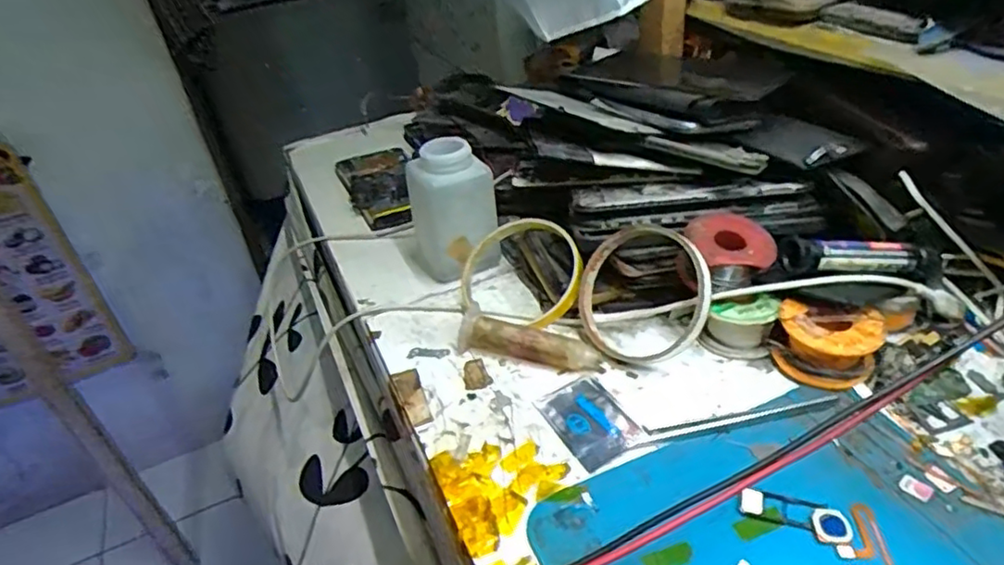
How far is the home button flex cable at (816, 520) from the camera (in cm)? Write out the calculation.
Opposite edges: (740, 494), (853, 535)
Real span: about 5.5 cm
Span in the image = sqrt((853 - 740)^2 + (535 - 494)^2) = 120 px
Focal length: about 640 px
Distance from the camera = focal length * real span / span in the image = 640 * 5.5 / 120 = 29.3 cm
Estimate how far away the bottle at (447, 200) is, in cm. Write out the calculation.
Opposite edges: (437, 137), (459, 277)
Real span: about 10.4 cm
Span in the image = sqrt((459 - 437)^2 + (277 - 137)^2) = 142 px
Distance from the camera = focal length * real span / span in the image = 640 * 10.4 / 142 = 46.9 cm
